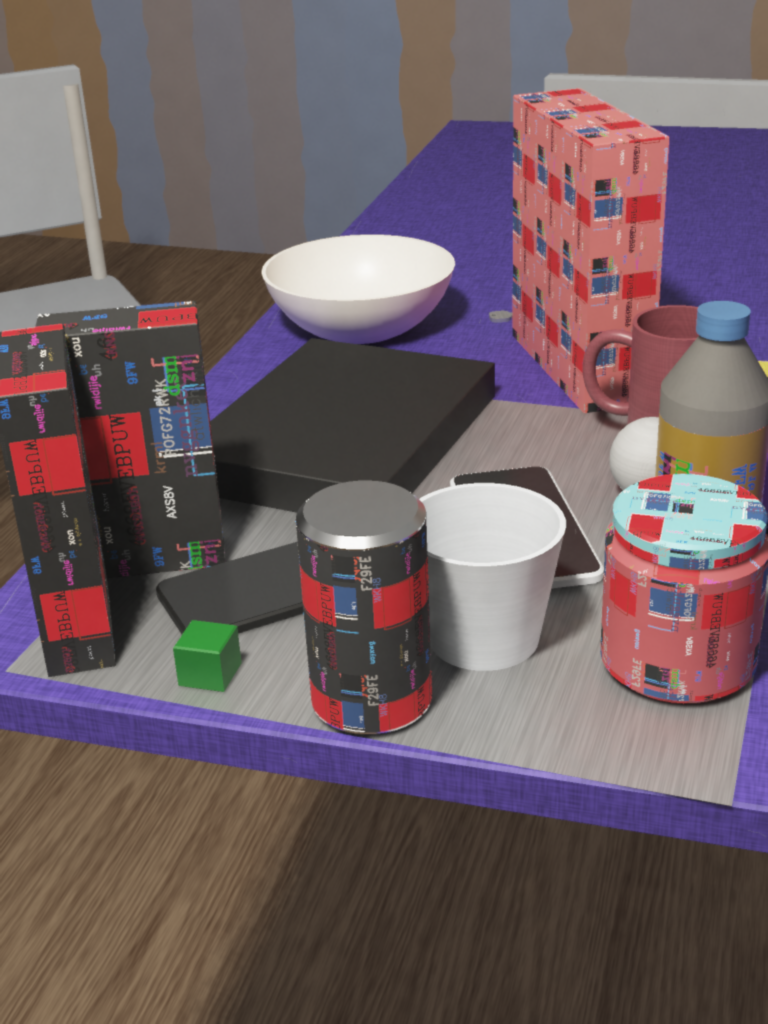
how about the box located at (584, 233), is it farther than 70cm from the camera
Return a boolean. true
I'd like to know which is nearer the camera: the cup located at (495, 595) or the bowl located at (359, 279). the cup
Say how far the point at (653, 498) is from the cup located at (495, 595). 9.9cm
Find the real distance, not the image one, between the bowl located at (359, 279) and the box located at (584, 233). 32.6cm
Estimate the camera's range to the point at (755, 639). 72.1cm
